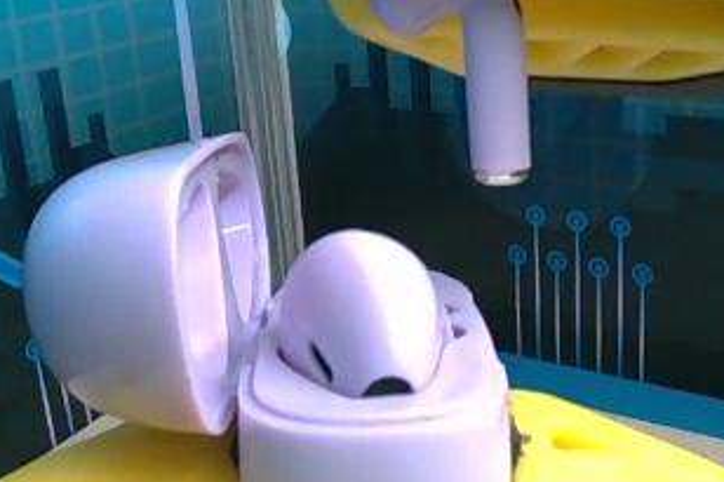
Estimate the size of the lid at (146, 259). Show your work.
Real span ~ 2.1 cm
Edge pixels: (146, 151), (146, 424)
Span in the image = 424 - 151 = 273 px
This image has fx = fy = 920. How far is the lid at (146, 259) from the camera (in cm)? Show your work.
Depth = focal length * real span / span in the image = 920 * 2.1 / 273 = 7.1 cm
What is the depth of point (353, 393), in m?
0.063
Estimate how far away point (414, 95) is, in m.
0.821
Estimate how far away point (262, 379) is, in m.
0.065
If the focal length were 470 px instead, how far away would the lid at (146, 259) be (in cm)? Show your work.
Depth = focal length * real span / span in the image = 470 * 2.1 / 273 = 3.6 cm
